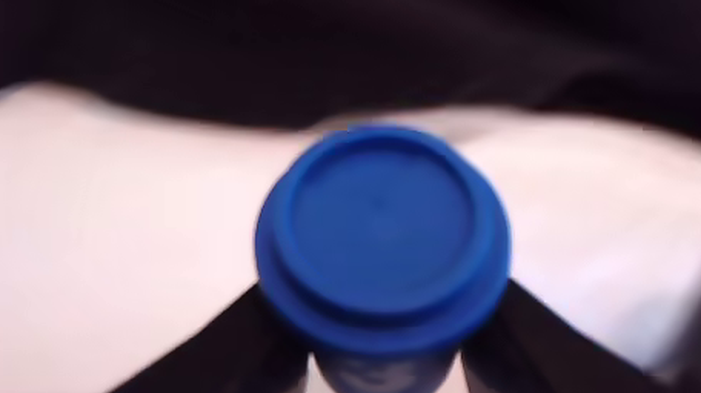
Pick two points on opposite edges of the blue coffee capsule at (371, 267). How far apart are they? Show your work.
True size ≈ 3.1 cm
Endpoints: (306, 341), (468, 160)
Size in the image = sqrt((468 - 306)^2 + (341 - 160)^2) = 243 px
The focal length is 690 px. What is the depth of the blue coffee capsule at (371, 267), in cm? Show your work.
Distance = focal length * true size / size in the image = 690 * 3.1 / 243 = 8.8 cm
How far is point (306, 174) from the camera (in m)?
0.091
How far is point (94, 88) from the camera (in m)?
0.279
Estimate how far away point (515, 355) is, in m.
0.090
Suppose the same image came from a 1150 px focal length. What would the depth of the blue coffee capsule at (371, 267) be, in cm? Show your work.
Distance = focal length * true size / size in the image = 1150 * 3.1 / 243 = 14.7 cm
